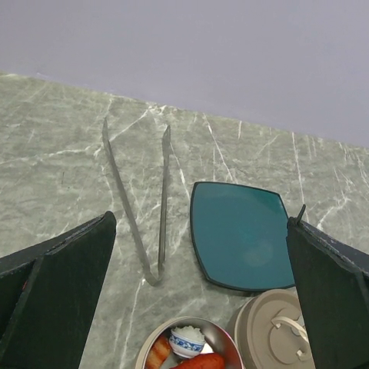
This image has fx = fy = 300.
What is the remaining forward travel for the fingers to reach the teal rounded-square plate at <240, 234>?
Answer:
16.4 cm
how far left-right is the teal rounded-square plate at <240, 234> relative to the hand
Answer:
right by 4.9 cm
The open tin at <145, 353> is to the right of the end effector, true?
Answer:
nope
